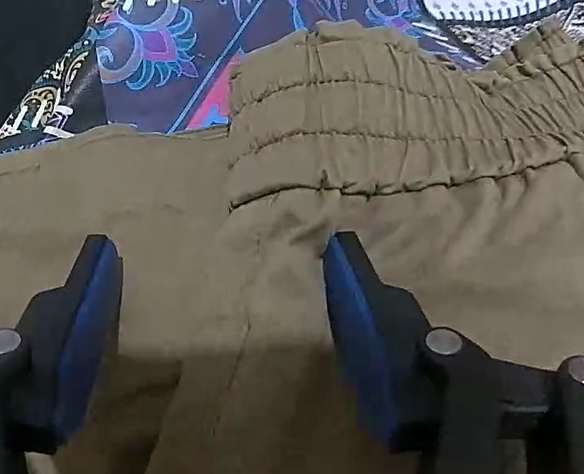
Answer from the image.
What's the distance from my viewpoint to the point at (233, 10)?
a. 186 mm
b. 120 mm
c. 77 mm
a
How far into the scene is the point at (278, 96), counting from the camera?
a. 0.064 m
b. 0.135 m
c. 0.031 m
b
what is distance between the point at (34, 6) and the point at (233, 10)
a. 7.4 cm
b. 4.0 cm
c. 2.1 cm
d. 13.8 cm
d
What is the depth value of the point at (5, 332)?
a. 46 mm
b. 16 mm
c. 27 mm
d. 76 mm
d
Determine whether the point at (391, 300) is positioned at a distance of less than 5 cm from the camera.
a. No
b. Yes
a
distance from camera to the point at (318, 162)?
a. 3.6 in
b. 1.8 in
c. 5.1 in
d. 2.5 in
c
